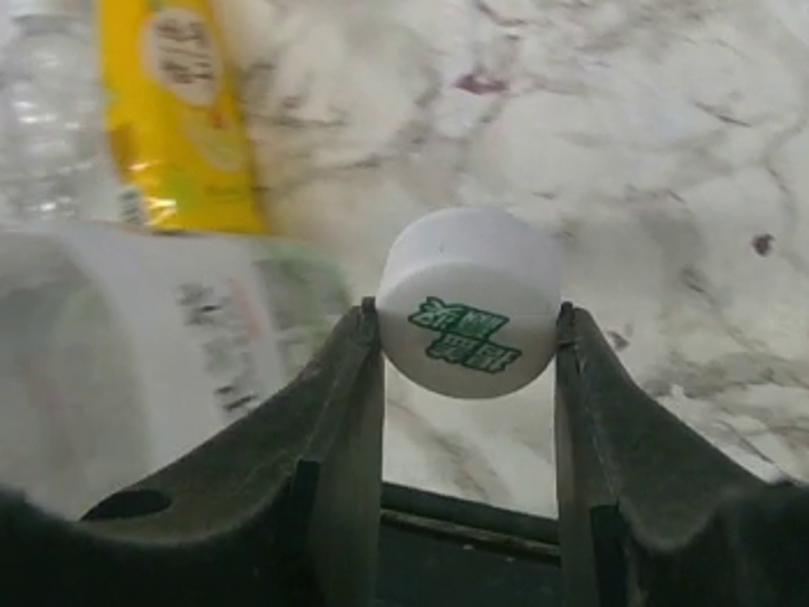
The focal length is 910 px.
Q: Seen from the reverse side of a transparent slide of this photo, which side of the slim yellow plastic bottle near (175, 89) is the small round whitish plastic cap near (464, 286) on: left or right?
A: left
Q: Of the slim yellow plastic bottle near (175, 89) and the small round whitish plastic cap near (464, 286), how many sit further left in the photo than the small round whitish plastic cap near (464, 286): one or none?
A: one
Q: If this scene were split into depth-ordered layers for compositing, would the layer for the small round whitish plastic cap near (464, 286) sit above the layer for the slim yellow plastic bottle near (175, 89)?
A: yes
Q: Is `depth(the slim yellow plastic bottle near (175, 89)) - depth(the small round whitish plastic cap near (464, 286))` positive or negative?
A: positive
